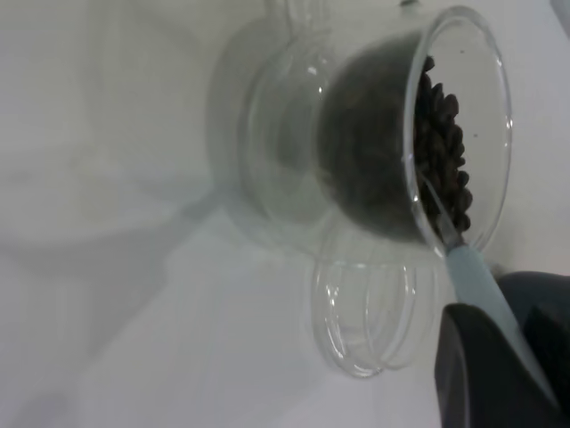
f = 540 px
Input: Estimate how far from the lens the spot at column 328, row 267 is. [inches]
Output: It's 10.8in away.
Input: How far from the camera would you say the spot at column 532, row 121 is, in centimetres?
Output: Depth: 50.1cm.
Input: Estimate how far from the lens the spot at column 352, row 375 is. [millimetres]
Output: Close to 296mm.
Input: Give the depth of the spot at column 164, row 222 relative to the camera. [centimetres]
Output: About 19.9cm from the camera.
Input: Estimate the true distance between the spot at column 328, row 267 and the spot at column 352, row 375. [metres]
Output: Estimated: 0.065m.
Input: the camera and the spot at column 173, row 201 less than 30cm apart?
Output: Yes
